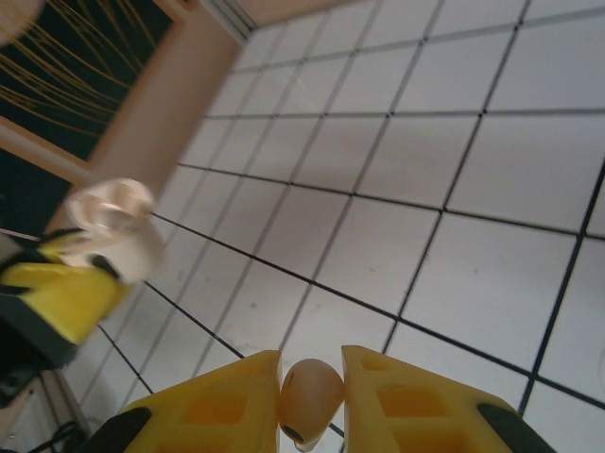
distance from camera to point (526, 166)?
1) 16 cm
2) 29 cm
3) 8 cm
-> 2
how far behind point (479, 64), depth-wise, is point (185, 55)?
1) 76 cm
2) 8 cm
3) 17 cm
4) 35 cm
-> 4
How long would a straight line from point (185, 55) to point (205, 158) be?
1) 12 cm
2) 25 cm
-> 2
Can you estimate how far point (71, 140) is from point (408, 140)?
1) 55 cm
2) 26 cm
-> 1
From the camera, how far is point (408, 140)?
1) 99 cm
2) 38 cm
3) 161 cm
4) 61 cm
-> 2
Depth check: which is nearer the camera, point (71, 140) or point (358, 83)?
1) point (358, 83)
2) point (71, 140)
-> 1
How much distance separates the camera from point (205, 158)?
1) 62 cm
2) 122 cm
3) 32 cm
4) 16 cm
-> 1
